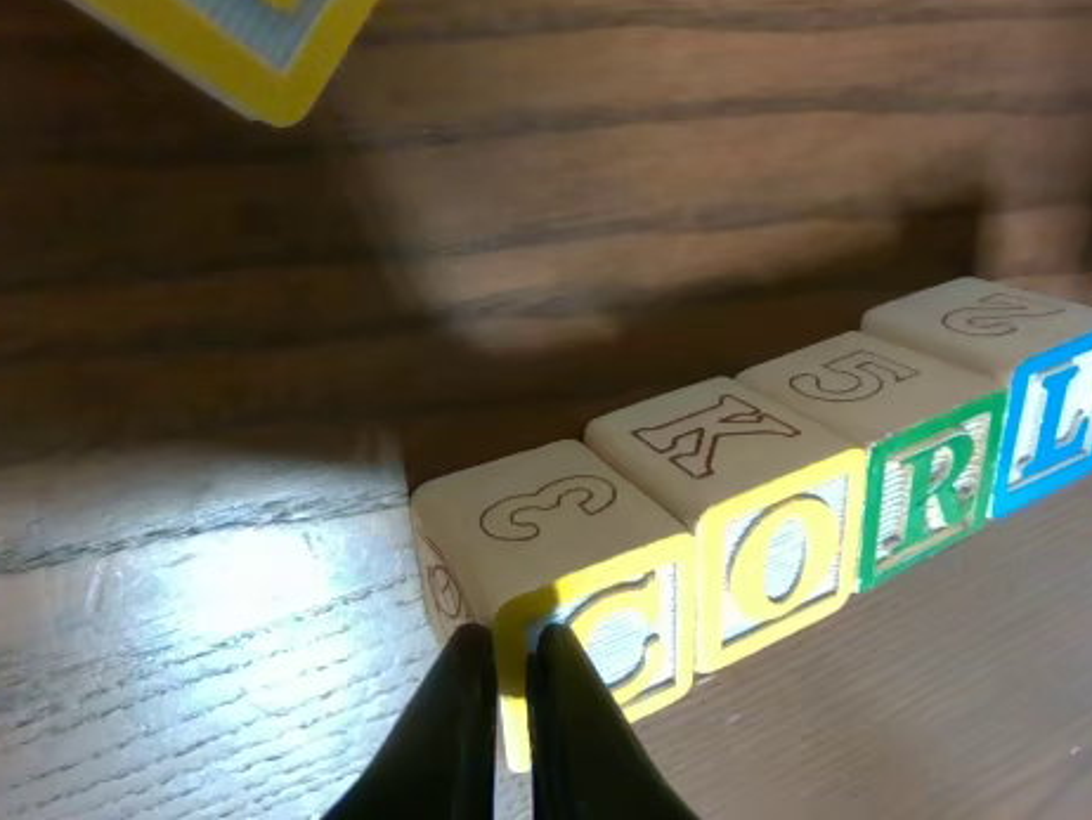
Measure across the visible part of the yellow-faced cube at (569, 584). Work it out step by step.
Physical size: about 2.8 cm
Edges: (484, 623), (684, 532)
Size in pixels = sqrt((684 - 484)^2 + (623 - 532)^2) = 220 px
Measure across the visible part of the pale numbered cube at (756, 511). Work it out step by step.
Physical size: about 4.0 cm
Edges: (696, 386), (811, 622)
Size in pixels = sqrt((811 - 696)^2 + (622 - 386)^2) = 263 px
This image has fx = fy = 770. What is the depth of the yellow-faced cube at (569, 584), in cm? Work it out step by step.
Distance from the camera = focal length * physical size / size in pixels = 770 * 2.8 / 220 = 9.8 cm
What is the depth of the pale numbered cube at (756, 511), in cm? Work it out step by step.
Distance from the camera = focal length * physical size / size in pixels = 770 * 4.0 / 263 = 11.7 cm
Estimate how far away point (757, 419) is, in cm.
11.8
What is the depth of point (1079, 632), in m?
0.234
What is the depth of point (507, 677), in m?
0.093
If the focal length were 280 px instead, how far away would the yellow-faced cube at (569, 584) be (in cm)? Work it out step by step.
Distance from the camera = focal length * physical size / size in pixels = 280 * 2.8 / 220 = 3.6 cm
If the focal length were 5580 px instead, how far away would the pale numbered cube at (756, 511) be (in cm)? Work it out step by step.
Distance from the camera = focal length * physical size / size in pixels = 5580 * 4.0 / 263 = 84.9 cm
